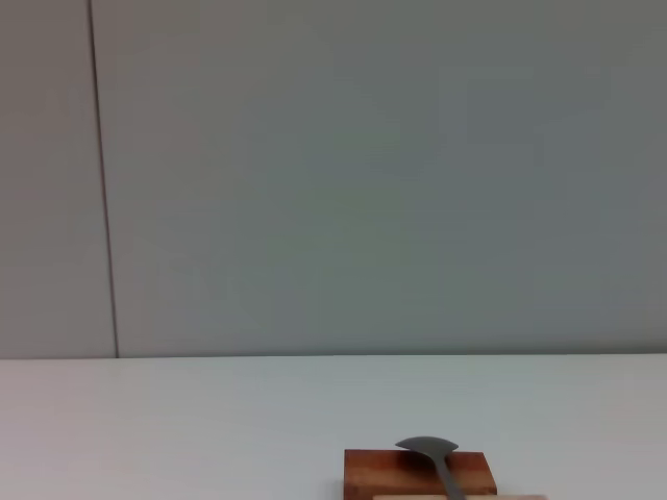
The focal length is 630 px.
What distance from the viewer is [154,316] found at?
44.7 centimetres

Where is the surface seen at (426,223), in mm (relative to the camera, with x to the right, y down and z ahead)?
(68, -20, 432)

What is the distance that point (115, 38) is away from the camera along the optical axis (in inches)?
15.83

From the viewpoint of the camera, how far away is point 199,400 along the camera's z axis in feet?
1.243

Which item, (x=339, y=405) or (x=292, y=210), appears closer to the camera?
(x=339, y=405)

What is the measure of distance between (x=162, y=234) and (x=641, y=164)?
324 mm

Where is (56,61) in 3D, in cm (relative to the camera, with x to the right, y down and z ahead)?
(-17.0, -12.1, 40.4)

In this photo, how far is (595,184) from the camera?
0.427 metres

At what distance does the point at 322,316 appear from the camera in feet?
1.465

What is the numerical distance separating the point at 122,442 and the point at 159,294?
134 millimetres

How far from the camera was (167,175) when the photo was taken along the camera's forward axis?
423 mm

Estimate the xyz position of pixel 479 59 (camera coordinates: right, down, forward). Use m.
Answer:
(0.098, -0.123, 0.408)

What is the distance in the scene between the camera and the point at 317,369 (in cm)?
42.5

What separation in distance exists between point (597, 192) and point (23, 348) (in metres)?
0.410

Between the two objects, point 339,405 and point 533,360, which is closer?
point 339,405

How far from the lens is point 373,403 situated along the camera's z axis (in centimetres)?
36.9

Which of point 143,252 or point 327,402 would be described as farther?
point 143,252

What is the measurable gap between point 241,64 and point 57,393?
0.235 m

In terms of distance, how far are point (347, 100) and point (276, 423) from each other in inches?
8.16

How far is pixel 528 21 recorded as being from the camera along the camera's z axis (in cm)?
40.2

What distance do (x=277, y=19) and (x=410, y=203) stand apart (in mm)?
146
